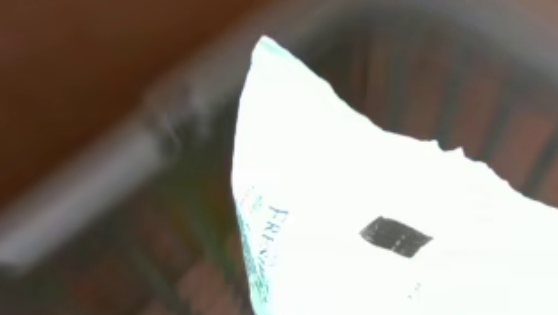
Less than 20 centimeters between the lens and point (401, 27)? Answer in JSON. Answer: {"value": false}
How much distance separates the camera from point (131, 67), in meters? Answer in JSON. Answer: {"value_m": 0.317}
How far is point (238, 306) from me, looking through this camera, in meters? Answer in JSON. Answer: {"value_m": 0.387}
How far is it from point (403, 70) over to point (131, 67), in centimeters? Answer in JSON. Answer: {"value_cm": 14.8}
